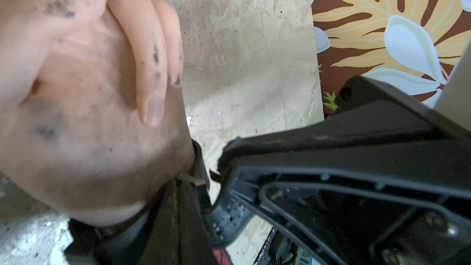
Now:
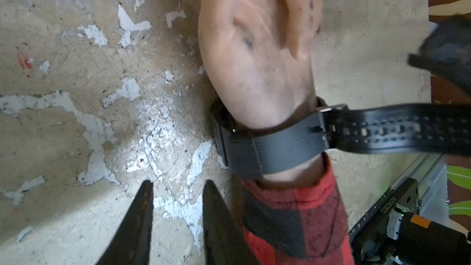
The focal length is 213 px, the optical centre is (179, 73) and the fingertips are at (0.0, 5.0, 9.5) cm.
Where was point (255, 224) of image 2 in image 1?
out of view
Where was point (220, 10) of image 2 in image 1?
out of view
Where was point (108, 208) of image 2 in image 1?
out of view
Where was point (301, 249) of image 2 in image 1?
out of view
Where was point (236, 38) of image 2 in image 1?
[19, 130]
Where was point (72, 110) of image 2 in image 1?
out of view
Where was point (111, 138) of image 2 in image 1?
out of view
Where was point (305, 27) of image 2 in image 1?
[150, 87]
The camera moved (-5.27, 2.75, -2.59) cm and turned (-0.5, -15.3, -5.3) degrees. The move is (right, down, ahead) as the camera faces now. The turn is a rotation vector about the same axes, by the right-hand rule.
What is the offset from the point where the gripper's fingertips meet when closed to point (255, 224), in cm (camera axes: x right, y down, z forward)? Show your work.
In image 1: out of view, so can't triangulate
Estimated depth ~ 13.8 cm
Right of the camera ~ 4.9 cm
Down from the camera ~ 9.2 cm
From the fingertips = (right, down, depth) - fingertips = (4.9, 9.2, 13.8) - (0.0, 5.0, 9.5) = (4.9, 4.2, 4.3) cm
Is that point where the fingertips would close? no
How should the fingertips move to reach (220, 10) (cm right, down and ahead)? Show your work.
In image 1: out of view, so can't triangulate
Estimated depth ~ 9.1 cm
Right of the camera ~ 1.7 cm
Down from the camera ~ -2.5 cm
From the fingertips = (right, down, depth) - fingertips = (1.7, -2.5, 9.1) - (0.0, 5.0, 9.5) = (1.7, -7.5, -0.4) cm
Is that point where the fingertips would close? no
